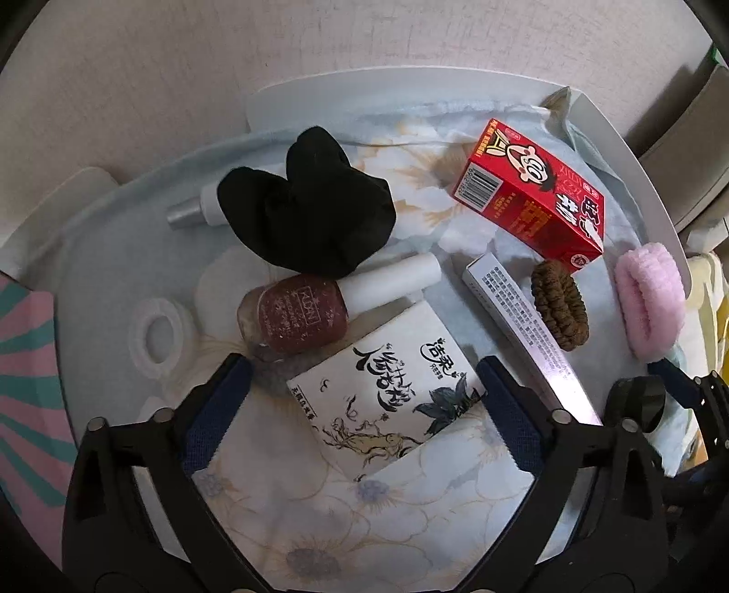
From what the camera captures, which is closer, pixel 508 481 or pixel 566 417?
pixel 566 417

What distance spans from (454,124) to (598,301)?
14.0 cm

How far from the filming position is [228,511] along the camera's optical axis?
0.083m

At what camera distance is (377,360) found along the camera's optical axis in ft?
0.305

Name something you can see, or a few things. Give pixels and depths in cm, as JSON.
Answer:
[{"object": "silver-and-white tube", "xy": [196, 212], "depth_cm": 11.8}, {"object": "floral cloth", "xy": [319, 525], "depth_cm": 8.5}]

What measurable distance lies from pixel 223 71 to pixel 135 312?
0.127 m

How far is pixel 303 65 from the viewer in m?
0.109

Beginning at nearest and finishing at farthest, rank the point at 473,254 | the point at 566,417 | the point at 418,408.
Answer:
the point at 566,417, the point at 418,408, the point at 473,254

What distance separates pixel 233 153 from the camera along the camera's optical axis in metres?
0.132

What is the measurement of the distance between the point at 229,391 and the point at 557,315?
0.131 metres

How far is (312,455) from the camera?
9.6 centimetres

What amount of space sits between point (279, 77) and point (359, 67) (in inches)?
1.76

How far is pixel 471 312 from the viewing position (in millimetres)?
116

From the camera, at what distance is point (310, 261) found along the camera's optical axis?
89 millimetres

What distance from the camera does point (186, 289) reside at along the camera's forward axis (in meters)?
0.111

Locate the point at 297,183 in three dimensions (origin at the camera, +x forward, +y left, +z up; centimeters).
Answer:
(7.9, 2.1, 3.2)

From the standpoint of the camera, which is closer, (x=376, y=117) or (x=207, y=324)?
(x=207, y=324)

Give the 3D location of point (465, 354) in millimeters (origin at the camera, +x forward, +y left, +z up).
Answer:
(110, -42, -27)
